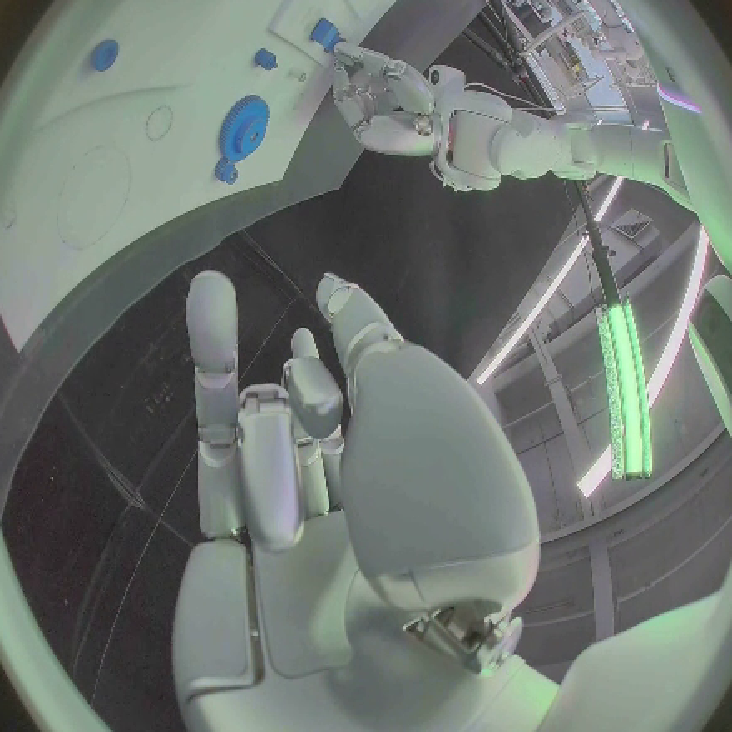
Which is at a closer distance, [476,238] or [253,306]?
[253,306]

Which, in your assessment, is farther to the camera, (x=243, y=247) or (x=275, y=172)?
(x=243, y=247)

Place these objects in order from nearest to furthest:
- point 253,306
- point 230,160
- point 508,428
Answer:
point 230,160, point 253,306, point 508,428

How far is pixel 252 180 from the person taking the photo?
252 mm

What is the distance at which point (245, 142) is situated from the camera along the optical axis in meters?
0.165

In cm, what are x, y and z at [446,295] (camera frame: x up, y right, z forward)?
(30.1, 42.5, 111.7)

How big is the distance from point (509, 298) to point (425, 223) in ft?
2.132

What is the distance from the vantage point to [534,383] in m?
2.337

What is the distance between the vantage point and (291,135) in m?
0.254

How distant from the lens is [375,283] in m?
1.058

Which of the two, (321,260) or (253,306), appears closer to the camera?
(253,306)

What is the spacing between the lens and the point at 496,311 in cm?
118.2

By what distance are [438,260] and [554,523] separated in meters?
2.345

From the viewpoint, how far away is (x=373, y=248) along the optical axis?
988mm

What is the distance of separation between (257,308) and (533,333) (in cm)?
306.6

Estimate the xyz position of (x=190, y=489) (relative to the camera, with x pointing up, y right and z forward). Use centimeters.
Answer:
(-28.9, -52.1, 50.2)

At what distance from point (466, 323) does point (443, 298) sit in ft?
0.657

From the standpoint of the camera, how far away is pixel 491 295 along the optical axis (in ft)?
3.726

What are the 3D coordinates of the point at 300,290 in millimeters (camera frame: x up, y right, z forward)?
(272, -293, 957)

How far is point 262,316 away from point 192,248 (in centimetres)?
57.0

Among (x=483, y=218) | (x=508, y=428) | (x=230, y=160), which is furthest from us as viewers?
(x=508, y=428)

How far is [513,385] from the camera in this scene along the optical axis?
2.500 meters

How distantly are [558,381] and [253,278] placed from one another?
2740mm
